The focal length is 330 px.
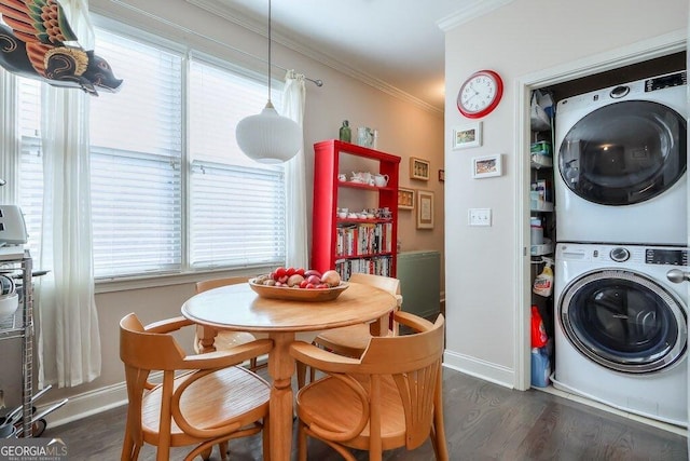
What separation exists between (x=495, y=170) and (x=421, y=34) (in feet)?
4.47

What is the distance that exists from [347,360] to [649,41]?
2272 millimetres

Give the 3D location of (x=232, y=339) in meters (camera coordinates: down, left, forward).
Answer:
(0.62, 0.64, 1.88)

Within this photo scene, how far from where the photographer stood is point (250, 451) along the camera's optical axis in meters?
1.63

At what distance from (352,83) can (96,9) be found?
2.14m

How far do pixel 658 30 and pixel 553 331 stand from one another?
1.96 metres

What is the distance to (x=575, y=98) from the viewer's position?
2135mm

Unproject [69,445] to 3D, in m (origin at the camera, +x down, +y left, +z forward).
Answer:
(1.07, 1.37, 1.65)

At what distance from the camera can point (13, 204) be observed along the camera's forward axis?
1613 millimetres

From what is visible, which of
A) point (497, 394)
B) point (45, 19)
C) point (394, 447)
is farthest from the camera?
point (497, 394)

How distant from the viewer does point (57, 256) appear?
1.76m

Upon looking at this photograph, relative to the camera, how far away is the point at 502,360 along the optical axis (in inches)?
91.5

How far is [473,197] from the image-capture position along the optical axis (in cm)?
248

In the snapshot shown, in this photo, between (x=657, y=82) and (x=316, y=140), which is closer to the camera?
(x=657, y=82)

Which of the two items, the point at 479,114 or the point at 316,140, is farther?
the point at 316,140

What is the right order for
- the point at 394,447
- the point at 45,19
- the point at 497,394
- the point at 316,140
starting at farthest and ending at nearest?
the point at 316,140 → the point at 497,394 → the point at 45,19 → the point at 394,447

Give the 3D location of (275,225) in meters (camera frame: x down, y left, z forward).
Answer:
(-0.05, 0.60, 2.86)

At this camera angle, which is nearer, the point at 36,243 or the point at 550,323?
the point at 36,243

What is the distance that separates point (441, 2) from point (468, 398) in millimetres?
2732

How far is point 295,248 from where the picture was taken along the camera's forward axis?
109 inches

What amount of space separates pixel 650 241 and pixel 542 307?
2.90ft

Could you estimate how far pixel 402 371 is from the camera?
1.03m

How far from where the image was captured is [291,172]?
2.75 metres
